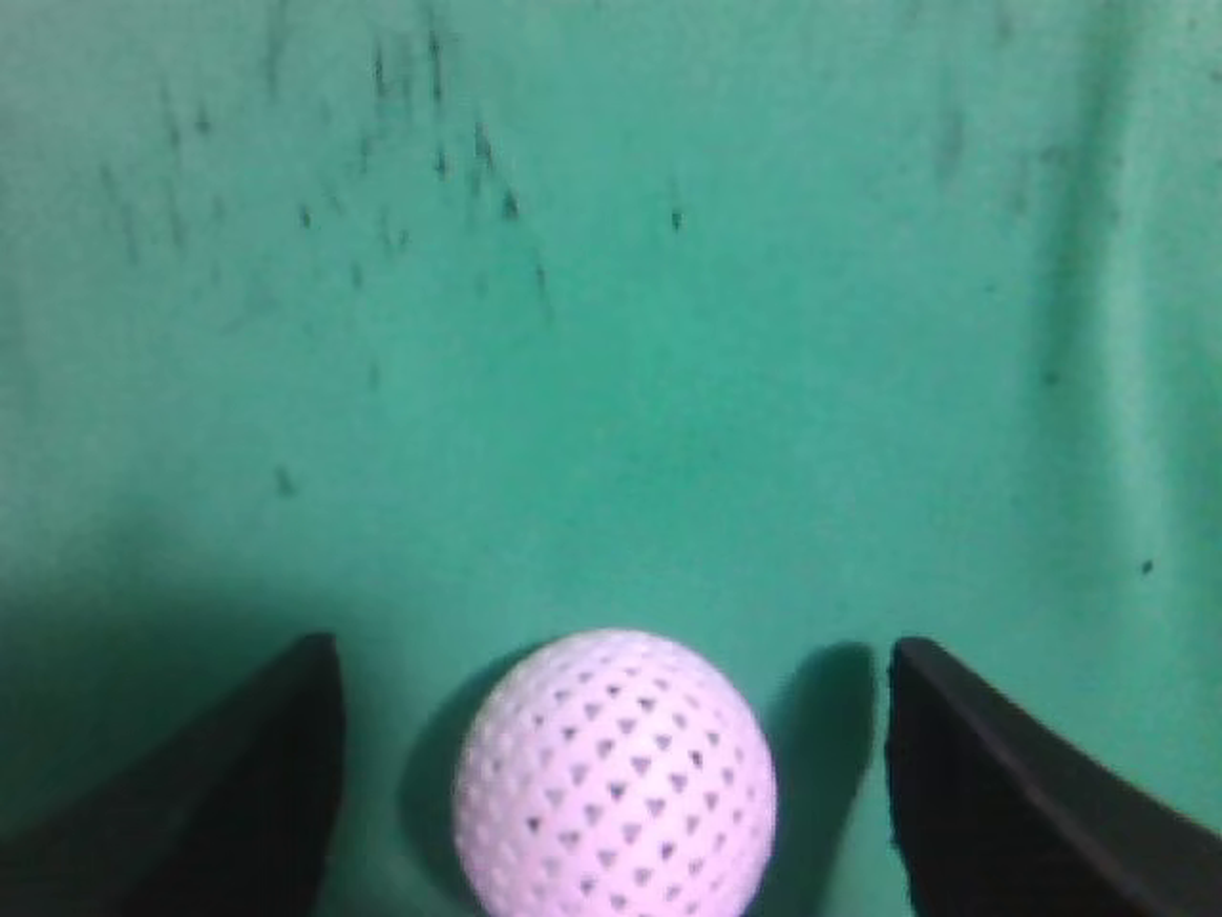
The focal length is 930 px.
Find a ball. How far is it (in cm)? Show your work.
Location: (617, 778)
Edge pixels: (459, 773), (774, 773)
Size in pixels = 774 - 459 = 315 px
Physical size ≈ 3.9 cm
Depth = focal length * physical size / size in pixels = 930 * 3.9 / 315 = 11.5 cm
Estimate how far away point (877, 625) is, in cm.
13.3
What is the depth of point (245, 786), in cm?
8.8
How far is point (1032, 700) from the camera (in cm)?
13.4
